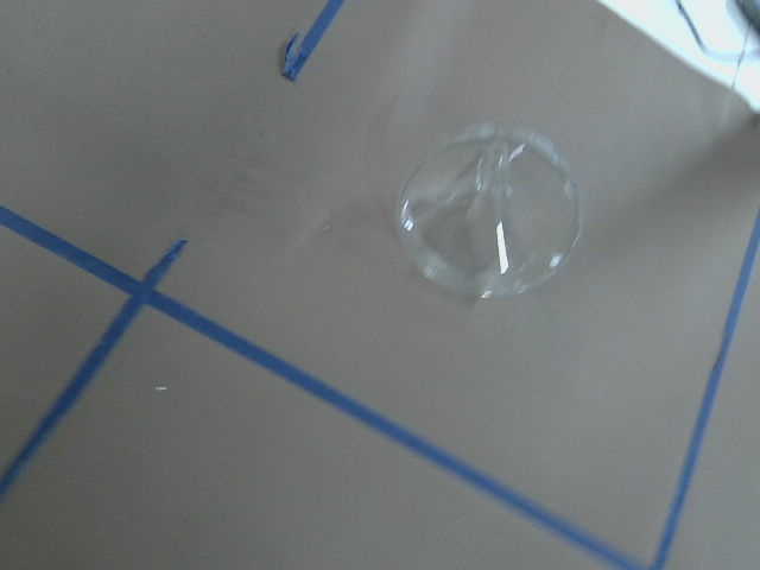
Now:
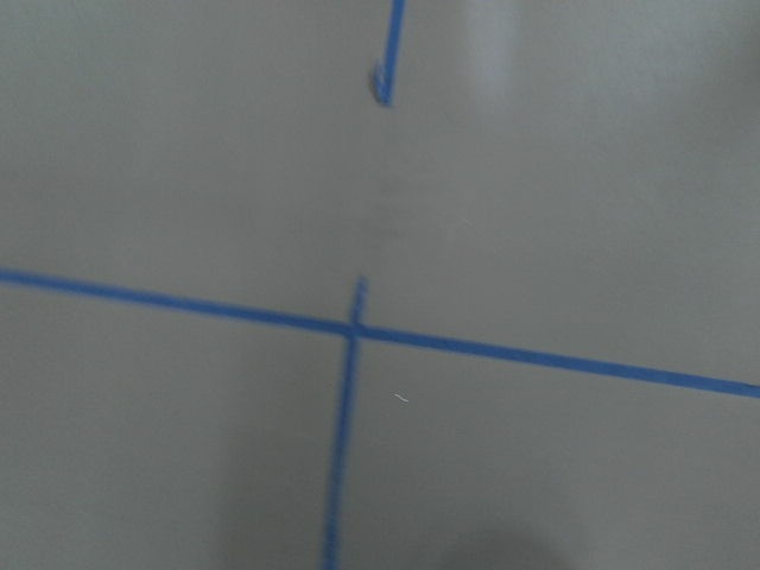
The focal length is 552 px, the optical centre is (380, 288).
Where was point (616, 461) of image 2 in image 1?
out of view
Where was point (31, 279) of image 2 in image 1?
out of view
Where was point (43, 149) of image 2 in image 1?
out of view
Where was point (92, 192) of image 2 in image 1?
out of view
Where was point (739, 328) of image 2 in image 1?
[584, 459]
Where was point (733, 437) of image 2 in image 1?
out of view
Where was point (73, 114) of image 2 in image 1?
out of view
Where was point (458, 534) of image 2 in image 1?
out of view
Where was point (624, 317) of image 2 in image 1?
[479, 418]
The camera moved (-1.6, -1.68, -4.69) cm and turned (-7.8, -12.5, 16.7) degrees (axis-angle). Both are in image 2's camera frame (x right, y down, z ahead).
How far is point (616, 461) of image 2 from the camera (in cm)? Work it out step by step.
Same point in image 1: out of view, so can't triangulate
Depth ~ 38.8 cm
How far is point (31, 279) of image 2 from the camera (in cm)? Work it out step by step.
Same point in image 1: out of view, so can't triangulate
Depth ~ 40.4 cm
